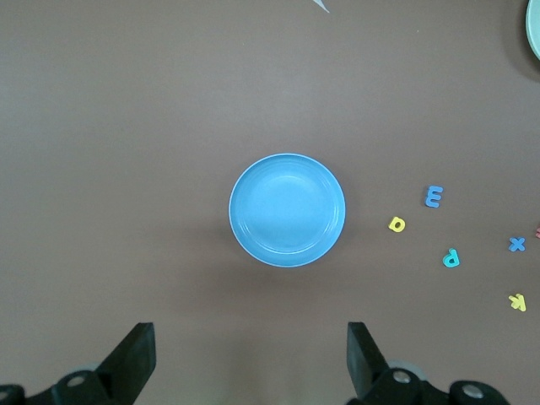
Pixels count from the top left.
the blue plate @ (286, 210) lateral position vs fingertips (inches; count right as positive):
1.3
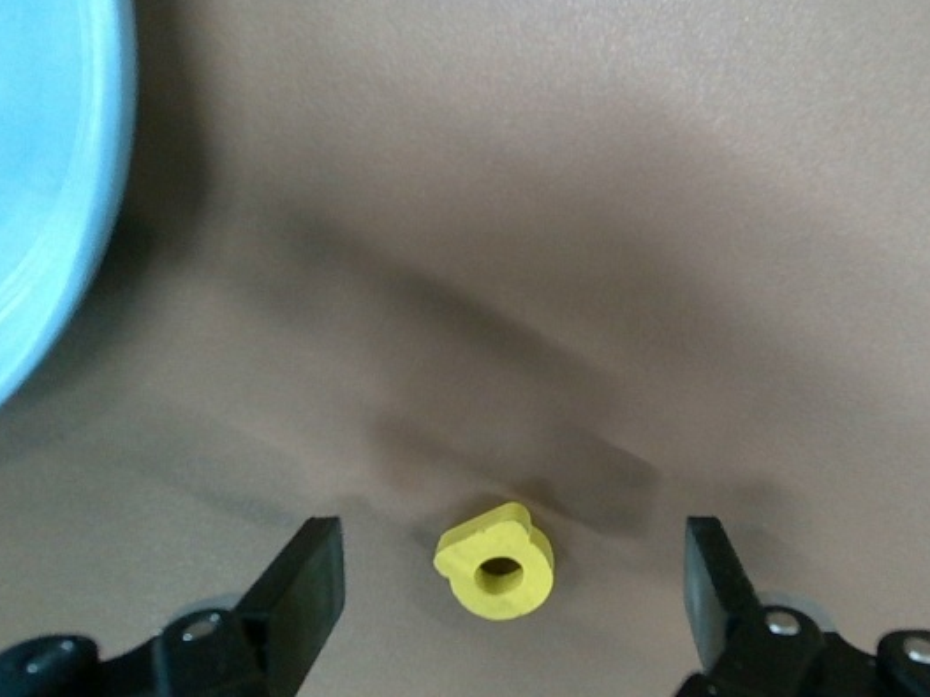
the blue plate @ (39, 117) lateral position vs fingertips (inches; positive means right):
-3.5
